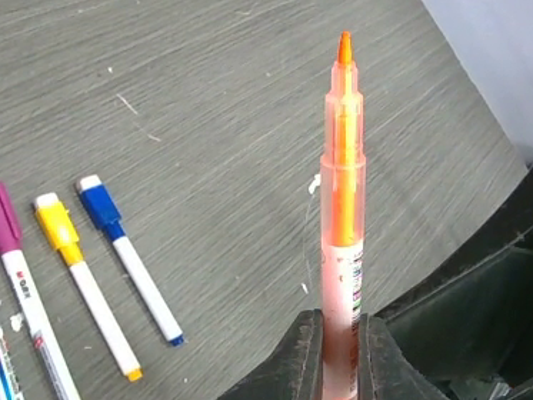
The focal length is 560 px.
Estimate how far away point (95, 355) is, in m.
0.308
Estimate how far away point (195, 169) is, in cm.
37.9
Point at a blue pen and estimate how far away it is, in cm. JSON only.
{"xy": [96, 199], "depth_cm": 32.0}
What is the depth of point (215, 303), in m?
0.361
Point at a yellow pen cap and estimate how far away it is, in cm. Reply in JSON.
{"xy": [52, 216], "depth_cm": 30.2}
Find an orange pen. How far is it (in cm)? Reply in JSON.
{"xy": [345, 159], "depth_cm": 11.8}
